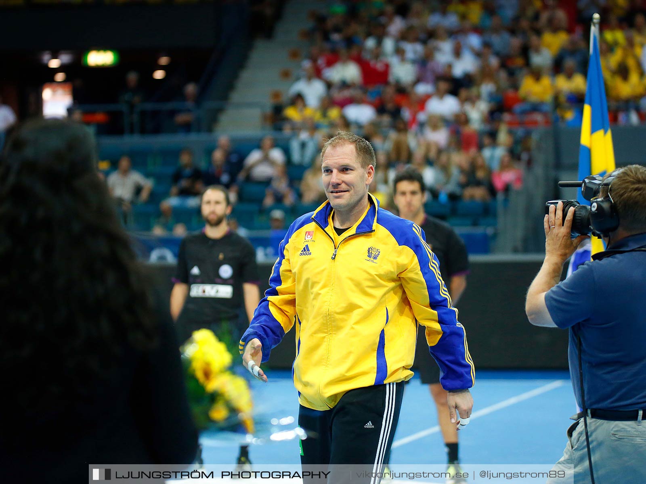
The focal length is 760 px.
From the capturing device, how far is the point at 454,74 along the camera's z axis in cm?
1602

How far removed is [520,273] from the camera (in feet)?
31.4

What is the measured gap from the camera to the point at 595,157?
5853mm

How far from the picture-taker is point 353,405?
331 centimetres

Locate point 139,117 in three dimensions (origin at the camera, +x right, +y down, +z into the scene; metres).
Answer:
(-4.34, -2.93, 18.06)

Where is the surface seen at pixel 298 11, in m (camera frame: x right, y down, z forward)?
(-0.67, -6.24, 20.59)

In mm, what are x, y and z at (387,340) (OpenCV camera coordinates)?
(289, 443, 3419)

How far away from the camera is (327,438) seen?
3.46 meters

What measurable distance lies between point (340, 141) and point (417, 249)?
62cm

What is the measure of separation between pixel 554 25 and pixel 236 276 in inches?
510

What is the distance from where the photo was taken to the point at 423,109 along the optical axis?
50.2 ft

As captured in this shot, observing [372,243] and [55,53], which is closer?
[372,243]

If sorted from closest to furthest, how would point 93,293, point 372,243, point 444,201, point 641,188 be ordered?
point 93,293, point 641,188, point 372,243, point 444,201

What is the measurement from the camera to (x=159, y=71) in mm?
22975

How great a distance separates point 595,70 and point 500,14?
41.5ft

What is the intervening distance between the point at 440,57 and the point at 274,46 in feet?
17.0

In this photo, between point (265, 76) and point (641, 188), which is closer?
point (641, 188)

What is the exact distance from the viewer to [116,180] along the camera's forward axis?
14754 mm

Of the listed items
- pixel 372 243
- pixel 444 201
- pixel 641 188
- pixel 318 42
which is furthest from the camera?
pixel 318 42

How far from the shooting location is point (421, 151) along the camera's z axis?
1306cm

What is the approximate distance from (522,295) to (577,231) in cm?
664

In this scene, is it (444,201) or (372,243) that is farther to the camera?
(444,201)

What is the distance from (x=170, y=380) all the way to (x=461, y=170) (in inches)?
452
